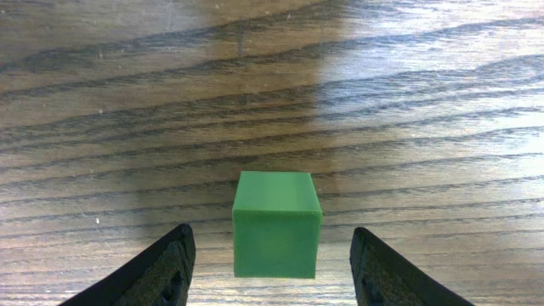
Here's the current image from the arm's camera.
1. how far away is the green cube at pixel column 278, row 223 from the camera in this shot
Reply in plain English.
From the viewpoint of this photo, the green cube at pixel column 278, row 223 is 0.081 m away.
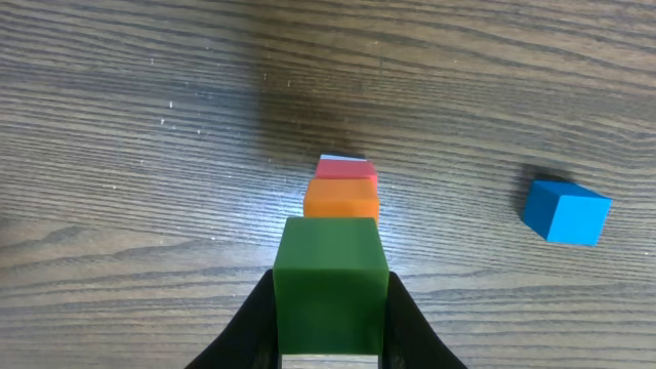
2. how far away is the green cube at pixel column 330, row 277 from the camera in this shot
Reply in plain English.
From the viewpoint of this photo, the green cube at pixel column 330, row 277 is 0.083 m away.
